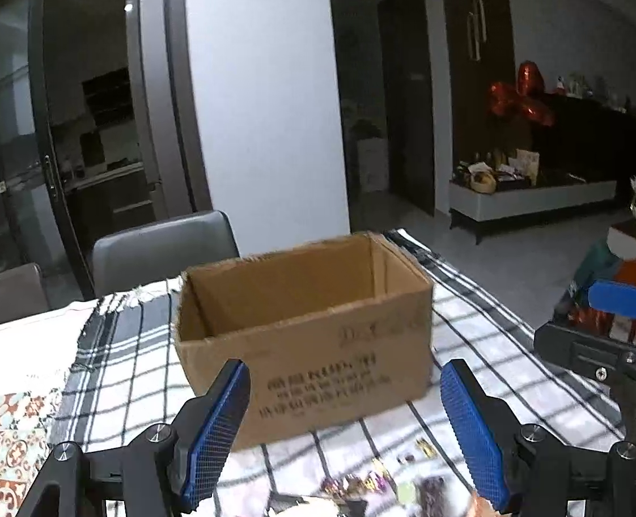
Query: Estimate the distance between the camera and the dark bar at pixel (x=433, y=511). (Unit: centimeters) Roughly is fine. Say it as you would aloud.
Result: twenty-two centimetres
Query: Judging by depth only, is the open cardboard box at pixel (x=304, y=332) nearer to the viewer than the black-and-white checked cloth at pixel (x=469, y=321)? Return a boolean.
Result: true
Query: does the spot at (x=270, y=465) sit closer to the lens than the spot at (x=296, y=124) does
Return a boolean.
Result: true
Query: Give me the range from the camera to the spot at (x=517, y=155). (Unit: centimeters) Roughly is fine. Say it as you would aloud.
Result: two hundred thirty-four centimetres
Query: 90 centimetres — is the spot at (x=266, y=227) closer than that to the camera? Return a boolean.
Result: false
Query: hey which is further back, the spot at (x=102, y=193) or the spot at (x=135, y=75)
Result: the spot at (x=102, y=193)
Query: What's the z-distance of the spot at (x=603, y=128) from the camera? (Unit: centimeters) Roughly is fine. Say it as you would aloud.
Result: two hundred thirty-eight centimetres
